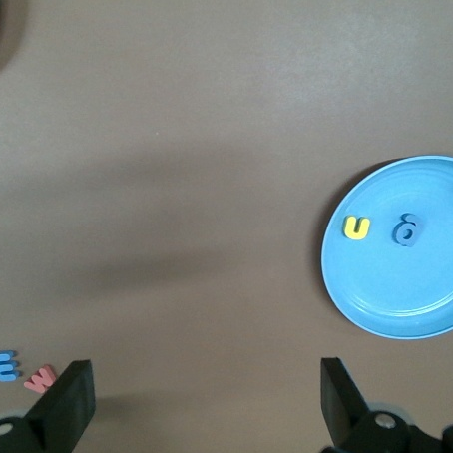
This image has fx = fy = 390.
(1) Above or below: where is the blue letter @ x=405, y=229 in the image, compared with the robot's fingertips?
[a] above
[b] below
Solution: [a]
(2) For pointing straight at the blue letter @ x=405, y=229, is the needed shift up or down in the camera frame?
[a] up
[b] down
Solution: [a]
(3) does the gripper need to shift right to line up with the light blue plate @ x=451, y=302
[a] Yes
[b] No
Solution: [a]
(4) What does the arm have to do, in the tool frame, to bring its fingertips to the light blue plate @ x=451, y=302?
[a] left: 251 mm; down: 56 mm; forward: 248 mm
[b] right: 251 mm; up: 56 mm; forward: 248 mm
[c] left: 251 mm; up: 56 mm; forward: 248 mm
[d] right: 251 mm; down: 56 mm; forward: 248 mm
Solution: [d]
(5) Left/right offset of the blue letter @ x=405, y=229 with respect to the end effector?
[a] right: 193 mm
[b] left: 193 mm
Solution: [a]
